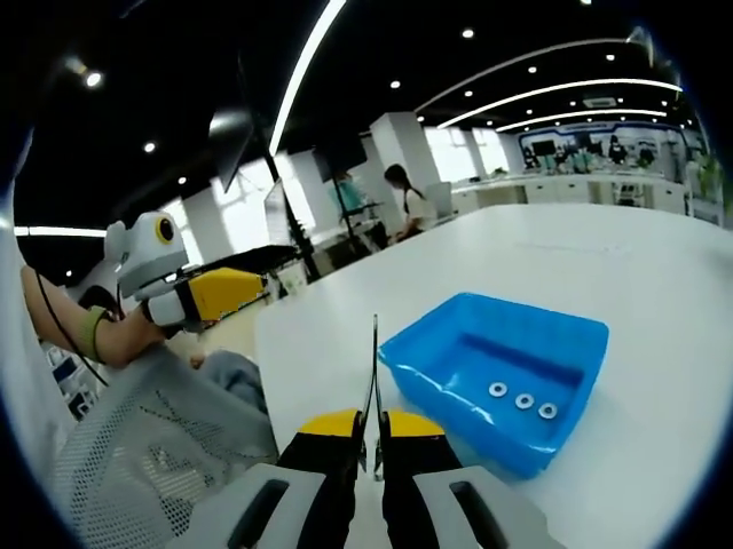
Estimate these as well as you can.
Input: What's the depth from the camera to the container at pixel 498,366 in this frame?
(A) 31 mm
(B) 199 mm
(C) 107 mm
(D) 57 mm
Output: (B) 199 mm
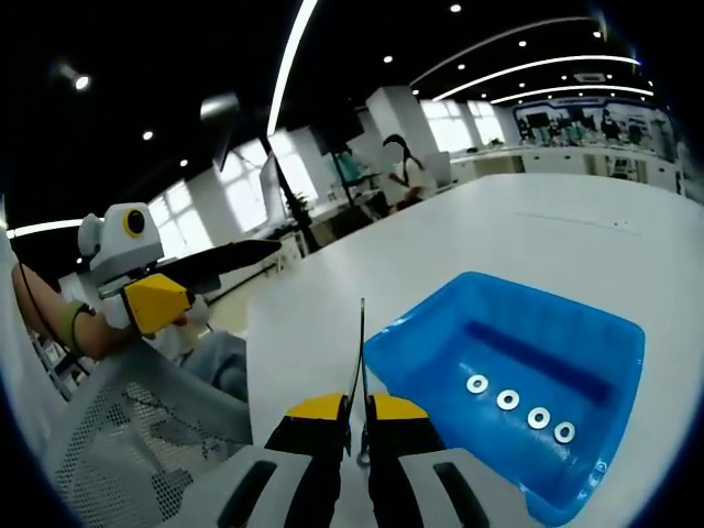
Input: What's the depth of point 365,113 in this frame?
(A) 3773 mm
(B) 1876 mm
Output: (A) 3773 mm
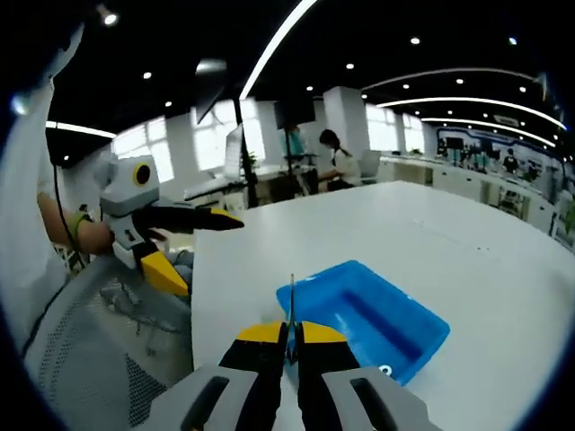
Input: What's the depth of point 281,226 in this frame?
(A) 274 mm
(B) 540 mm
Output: (B) 540 mm
